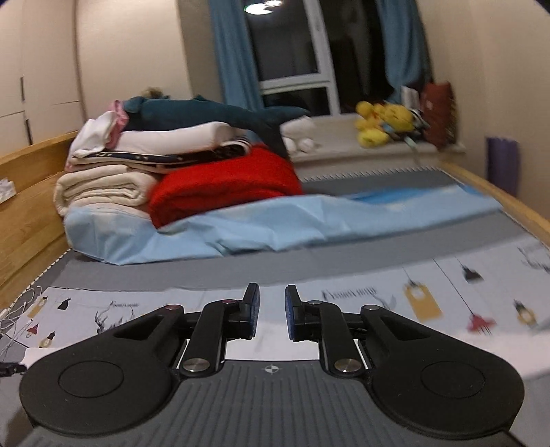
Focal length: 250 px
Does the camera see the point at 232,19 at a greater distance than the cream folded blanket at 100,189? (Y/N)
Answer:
Y.
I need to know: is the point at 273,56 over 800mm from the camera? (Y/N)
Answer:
Y.
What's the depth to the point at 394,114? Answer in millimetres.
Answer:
1197mm.
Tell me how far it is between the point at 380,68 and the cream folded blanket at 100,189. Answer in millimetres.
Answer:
2142mm.
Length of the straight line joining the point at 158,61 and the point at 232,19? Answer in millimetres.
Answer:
812mm.
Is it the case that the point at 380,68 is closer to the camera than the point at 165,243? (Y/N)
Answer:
N.
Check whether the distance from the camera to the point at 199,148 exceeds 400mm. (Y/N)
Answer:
Y.
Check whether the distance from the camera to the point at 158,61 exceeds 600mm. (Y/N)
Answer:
Y.
